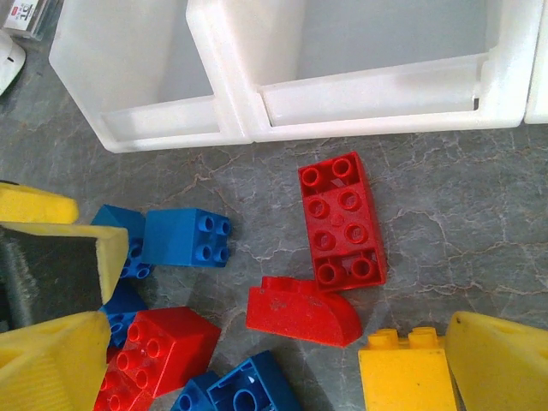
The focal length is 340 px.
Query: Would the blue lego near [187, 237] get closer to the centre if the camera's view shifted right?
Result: no
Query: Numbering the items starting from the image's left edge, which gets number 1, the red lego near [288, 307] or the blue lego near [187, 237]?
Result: the blue lego
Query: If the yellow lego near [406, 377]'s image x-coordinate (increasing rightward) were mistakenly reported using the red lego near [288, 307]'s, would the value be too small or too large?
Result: too small
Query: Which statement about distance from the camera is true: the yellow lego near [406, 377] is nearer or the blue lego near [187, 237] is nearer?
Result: the yellow lego is nearer
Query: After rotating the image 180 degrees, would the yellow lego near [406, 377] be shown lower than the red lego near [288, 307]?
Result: no
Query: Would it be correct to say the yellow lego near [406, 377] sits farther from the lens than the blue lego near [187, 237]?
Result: no
